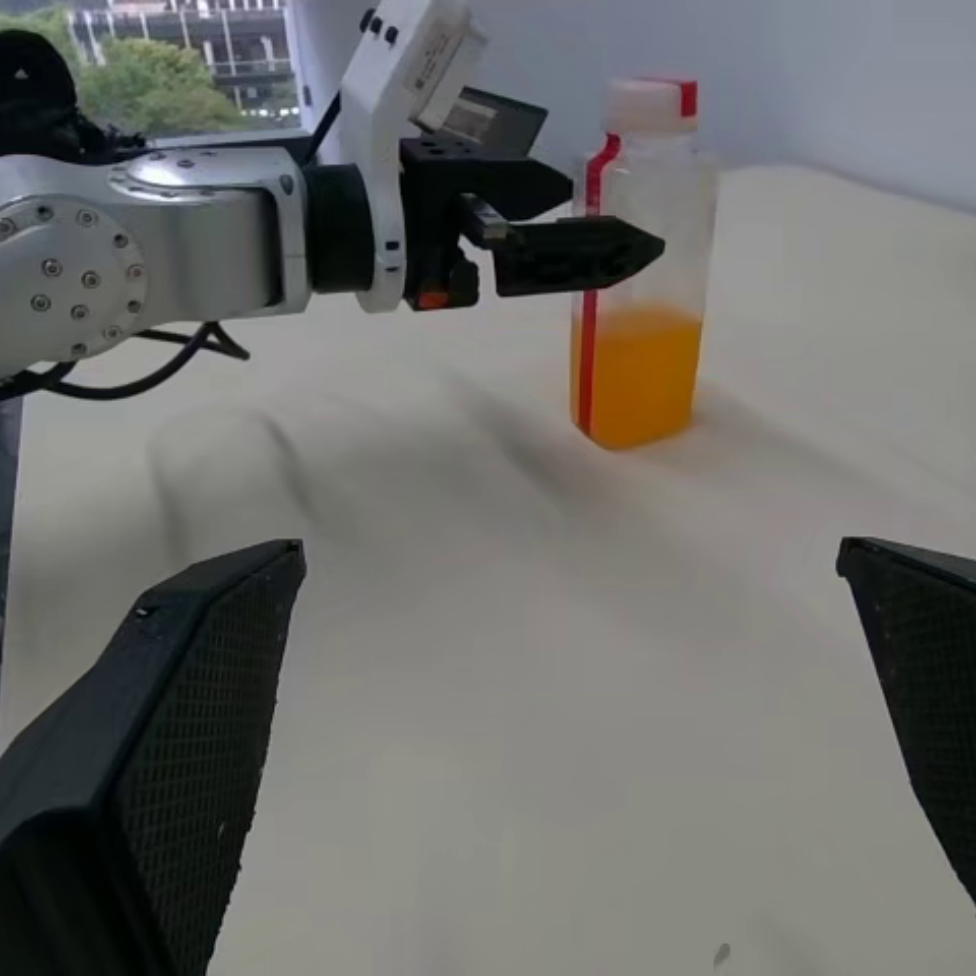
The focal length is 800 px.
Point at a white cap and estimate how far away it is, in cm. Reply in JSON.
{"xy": [639, 102], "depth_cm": 30.2}
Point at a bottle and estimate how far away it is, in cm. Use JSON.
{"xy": [635, 336], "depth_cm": 35.3}
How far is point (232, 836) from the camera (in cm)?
7.6
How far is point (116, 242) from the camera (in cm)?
26.6
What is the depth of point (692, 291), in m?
0.349
